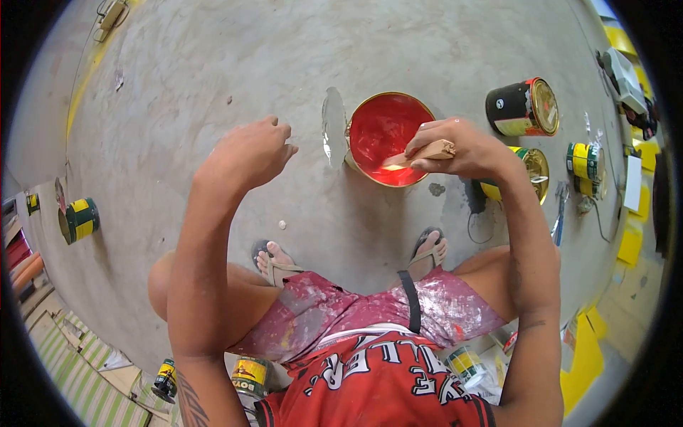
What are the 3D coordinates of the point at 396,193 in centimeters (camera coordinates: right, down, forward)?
(15.3, -3.0, 56.0)

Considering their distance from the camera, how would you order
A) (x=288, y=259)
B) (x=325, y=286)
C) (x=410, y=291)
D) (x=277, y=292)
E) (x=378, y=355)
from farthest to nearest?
1. (x=288, y=259)
2. (x=325, y=286)
3. (x=410, y=291)
4. (x=277, y=292)
5. (x=378, y=355)

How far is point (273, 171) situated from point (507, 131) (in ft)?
2.16

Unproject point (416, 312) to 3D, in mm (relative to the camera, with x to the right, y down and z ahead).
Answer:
(155, 214, 373)

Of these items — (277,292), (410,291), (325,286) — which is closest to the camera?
(277,292)

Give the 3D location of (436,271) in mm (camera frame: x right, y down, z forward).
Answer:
(223, 153, 445)

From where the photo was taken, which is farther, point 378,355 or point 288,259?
point 288,259

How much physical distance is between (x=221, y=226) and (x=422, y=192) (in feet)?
1.68

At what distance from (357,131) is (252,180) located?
0.940ft

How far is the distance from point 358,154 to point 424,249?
325 millimetres

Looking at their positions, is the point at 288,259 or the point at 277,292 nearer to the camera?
the point at 277,292

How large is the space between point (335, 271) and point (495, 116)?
26.35 inches

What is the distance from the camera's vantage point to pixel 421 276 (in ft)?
1.84

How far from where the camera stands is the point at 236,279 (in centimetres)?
30.4

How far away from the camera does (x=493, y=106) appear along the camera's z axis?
47.8 cm

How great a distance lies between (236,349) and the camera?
26.7cm

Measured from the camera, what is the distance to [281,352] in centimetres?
31.5

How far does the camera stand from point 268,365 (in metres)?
0.67

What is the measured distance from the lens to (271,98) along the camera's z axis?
1.594ft

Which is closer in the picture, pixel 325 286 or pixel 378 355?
pixel 378 355

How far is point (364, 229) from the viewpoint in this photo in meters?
0.58

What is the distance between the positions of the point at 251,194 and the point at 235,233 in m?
0.12

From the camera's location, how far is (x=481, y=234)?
61.5cm
